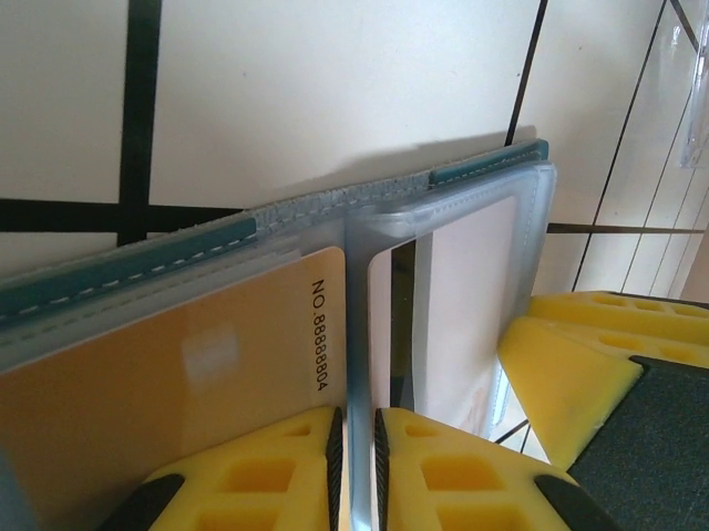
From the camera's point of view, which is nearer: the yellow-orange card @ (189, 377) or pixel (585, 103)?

yellow-orange card @ (189, 377)

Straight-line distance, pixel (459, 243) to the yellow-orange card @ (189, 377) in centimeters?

6.4

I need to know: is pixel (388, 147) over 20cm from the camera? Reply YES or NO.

NO.

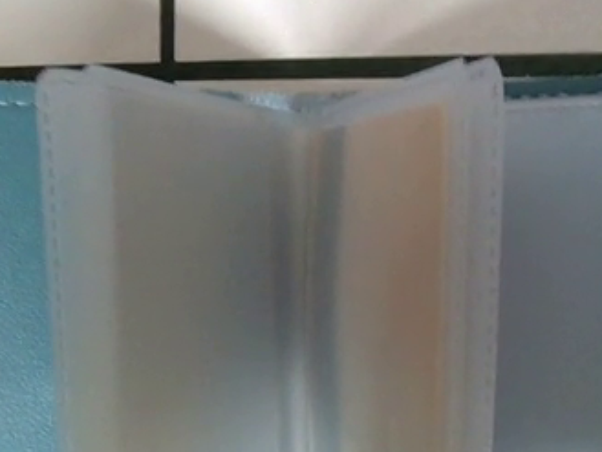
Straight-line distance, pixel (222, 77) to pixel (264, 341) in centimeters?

5.6

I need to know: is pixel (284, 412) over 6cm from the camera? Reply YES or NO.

YES.

